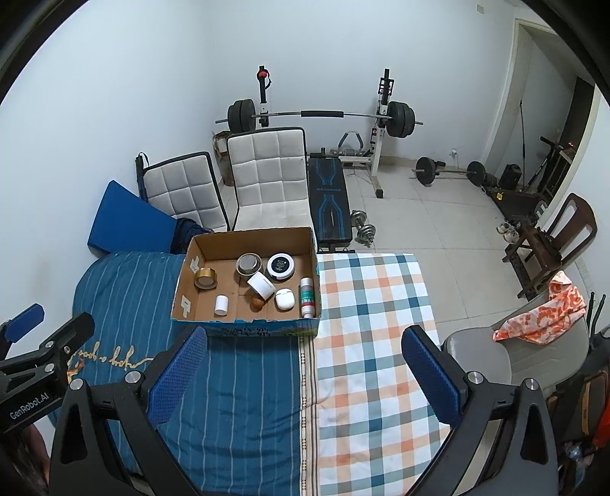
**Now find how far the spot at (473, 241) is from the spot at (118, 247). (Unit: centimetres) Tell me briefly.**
The distance is about 211.4 cm.

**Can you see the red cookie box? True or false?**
False.

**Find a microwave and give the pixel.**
No microwave in view, so I can't say.

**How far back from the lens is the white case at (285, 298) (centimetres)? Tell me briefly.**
About 48.1 cm from the camera.

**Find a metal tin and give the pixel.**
(249, 264)

